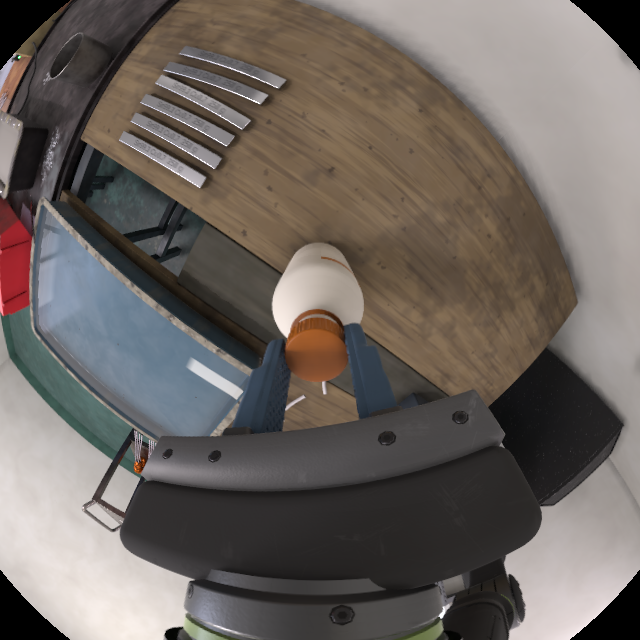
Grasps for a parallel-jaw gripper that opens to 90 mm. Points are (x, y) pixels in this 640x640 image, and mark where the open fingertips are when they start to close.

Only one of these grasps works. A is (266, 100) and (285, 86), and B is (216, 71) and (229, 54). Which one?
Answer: B

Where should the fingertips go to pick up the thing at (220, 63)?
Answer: [[220, 72], [236, 57]]

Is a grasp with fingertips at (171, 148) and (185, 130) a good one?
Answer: Yes

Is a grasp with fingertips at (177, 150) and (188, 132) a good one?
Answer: Yes

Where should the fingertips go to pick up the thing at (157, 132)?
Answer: [[164, 144], [177, 126]]

